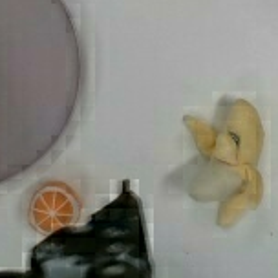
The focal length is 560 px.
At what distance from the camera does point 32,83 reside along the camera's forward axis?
0.584 meters

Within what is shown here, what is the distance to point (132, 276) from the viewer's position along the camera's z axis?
0.110 metres

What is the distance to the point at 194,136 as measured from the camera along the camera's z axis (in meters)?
0.584

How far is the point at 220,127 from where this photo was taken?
0.587 m

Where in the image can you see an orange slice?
[54, 207]

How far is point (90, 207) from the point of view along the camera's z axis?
22.90 inches

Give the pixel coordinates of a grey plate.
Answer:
[26,11]
